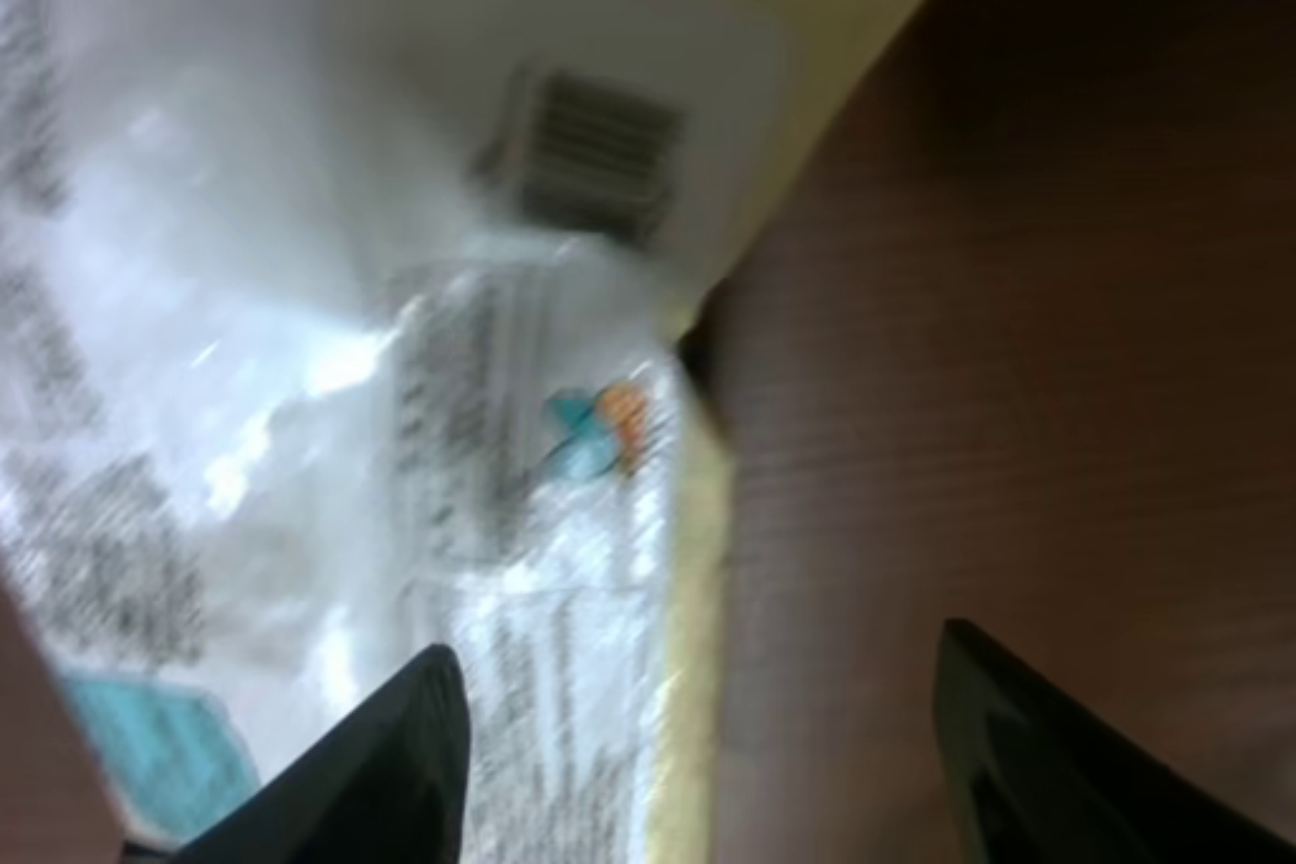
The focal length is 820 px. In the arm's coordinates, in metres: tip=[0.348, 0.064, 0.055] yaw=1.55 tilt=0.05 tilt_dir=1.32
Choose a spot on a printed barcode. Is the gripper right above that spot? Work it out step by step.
Printed barcode: at (602, 135)
Going straight down, the gripper lands at: (660, 441)
Gap right in the picture ≈ -0.008 m
Gap up in the picture ≈ 0.056 m
Picture right, in the arm's axes = (cos(yaw), sin(yaw)) = (cos(1.55), sin(1.55)) = (0.021, 1.000)
Picture up, in the arm's axes = (-sin(yaw), cos(yaw)) = (-1.000, 0.021)
Move = gap right · picture right + gap up · picture up = -0.008 · (0.021, 1.000) + 0.056 · (-1.000, 0.021) = (-0.056, -0.007) m
New position = tip + move = (0.348, 0.064) + (-0.056, -0.007) = (0.292, 0.057) m
Distance to move = √((-0.056)² + (-0.007)²) = 0.056 m
Lined up (within 0.02 m)? 0.056 ≥ 0.02, so no
